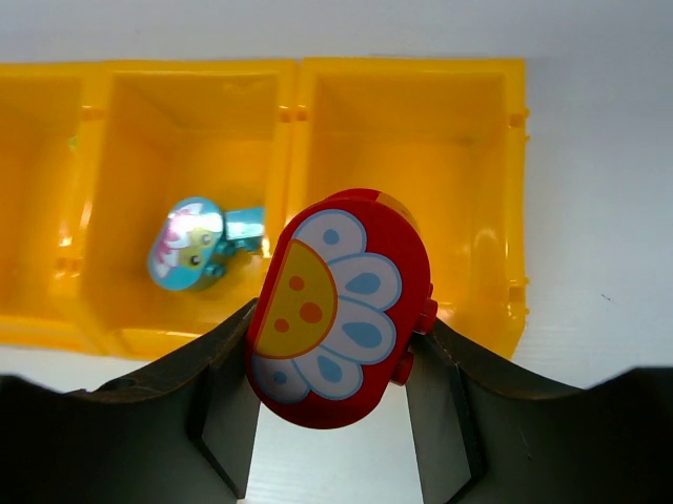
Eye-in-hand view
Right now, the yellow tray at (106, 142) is 7.0 in from the gripper tips.
